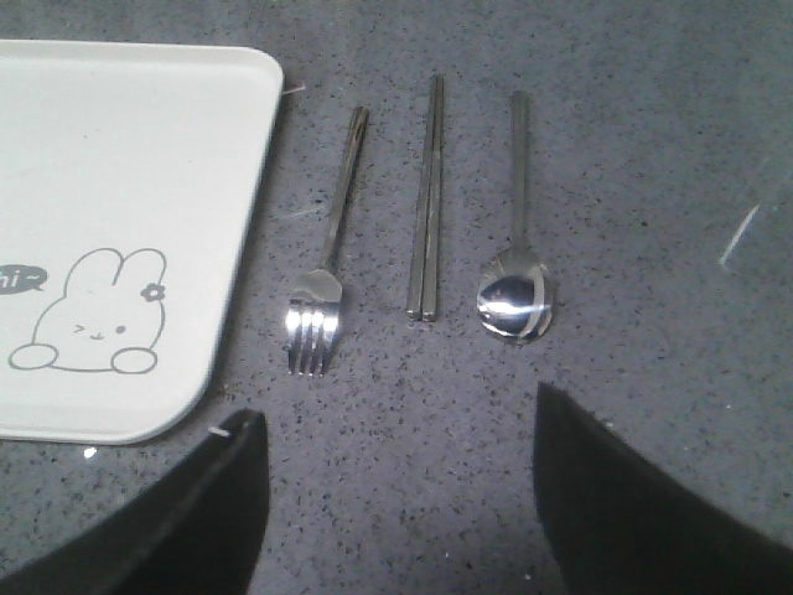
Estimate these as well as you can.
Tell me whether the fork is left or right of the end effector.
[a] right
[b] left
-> [b] left
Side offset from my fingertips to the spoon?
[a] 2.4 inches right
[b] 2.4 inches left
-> [a] 2.4 inches right
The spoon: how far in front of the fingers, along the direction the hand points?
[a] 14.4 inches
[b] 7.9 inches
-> [b] 7.9 inches
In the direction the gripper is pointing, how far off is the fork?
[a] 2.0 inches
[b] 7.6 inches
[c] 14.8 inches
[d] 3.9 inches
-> [b] 7.6 inches
